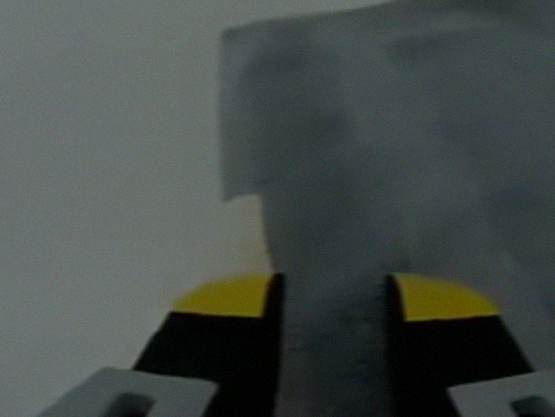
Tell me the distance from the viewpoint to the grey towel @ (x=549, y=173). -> 17.0 cm
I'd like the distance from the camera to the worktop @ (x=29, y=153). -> 20.5 cm
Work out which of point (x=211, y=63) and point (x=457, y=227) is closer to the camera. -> Point (x=457, y=227)
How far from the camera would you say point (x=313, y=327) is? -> 14.2 cm
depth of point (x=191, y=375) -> 7.6 cm
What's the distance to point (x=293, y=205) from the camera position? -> 17.6 cm
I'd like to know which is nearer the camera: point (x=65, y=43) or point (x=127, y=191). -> Point (x=127, y=191)
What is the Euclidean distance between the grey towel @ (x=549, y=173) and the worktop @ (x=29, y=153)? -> 26.6 cm
